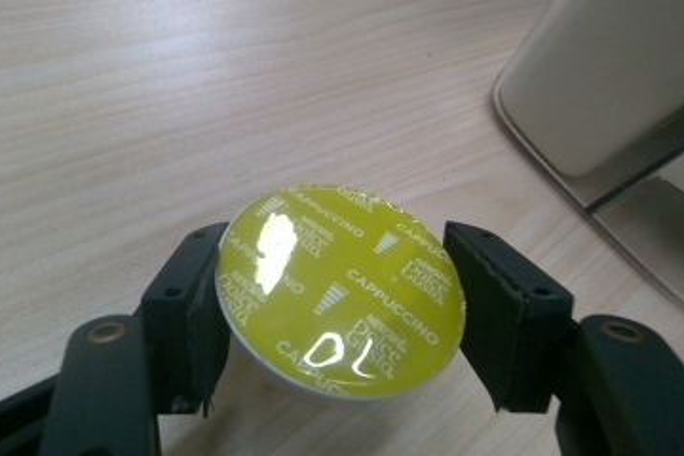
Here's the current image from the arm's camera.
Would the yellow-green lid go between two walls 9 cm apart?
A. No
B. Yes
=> B. Yes
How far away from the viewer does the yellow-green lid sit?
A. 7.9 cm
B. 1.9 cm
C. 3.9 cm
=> A. 7.9 cm
